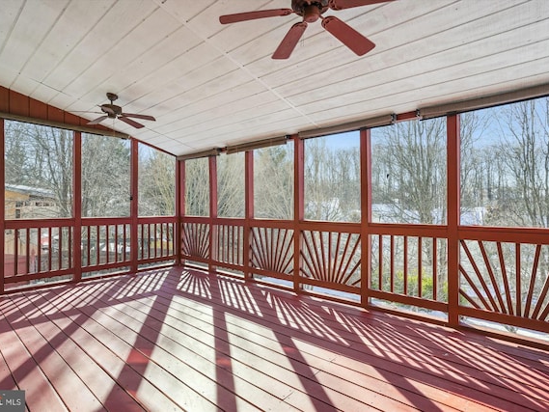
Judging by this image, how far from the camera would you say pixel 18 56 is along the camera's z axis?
3214mm

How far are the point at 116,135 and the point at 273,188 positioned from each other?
3.72 meters

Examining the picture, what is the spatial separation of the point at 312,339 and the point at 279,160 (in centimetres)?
528

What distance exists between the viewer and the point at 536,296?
3939mm

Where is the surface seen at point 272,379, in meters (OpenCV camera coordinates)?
(-0.02, 1.22, 2.10)

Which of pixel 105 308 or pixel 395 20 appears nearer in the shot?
pixel 395 20

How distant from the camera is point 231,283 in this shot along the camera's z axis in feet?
15.5

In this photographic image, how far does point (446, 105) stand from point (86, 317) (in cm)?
438

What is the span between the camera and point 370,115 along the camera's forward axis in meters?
3.46

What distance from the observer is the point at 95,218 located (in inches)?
193

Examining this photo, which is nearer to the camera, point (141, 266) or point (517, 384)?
point (517, 384)

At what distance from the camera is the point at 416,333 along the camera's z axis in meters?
2.92

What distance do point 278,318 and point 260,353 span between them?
0.81 m

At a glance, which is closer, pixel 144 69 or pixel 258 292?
pixel 144 69

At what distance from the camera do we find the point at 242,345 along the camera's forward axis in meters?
2.60

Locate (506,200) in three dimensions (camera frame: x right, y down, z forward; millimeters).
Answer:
(2995, -76, 3939)

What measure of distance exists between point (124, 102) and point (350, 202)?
4309mm

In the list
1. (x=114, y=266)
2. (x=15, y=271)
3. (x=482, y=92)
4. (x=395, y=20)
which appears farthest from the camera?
(x=114, y=266)

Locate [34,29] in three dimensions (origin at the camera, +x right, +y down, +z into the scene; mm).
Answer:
(-2222, -1632, 2698)

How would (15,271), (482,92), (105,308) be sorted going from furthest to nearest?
(15,271) → (105,308) → (482,92)

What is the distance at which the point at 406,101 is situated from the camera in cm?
309

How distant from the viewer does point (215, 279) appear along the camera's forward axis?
4961mm

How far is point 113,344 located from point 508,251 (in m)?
4.88
